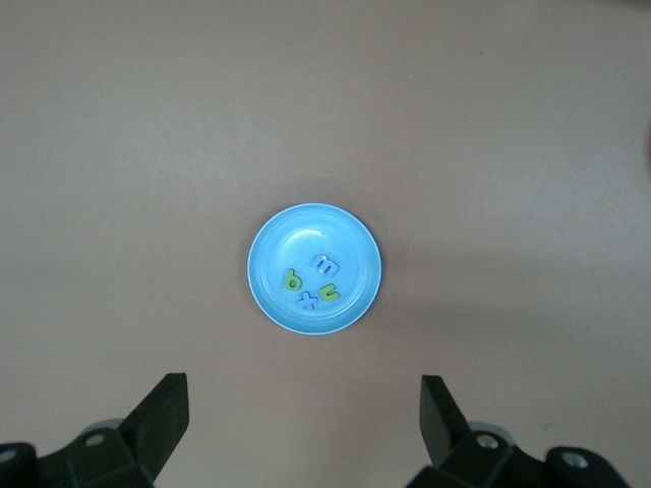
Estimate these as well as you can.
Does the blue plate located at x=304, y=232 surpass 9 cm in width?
yes
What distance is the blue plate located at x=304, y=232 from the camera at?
The depth is 60.4 cm.
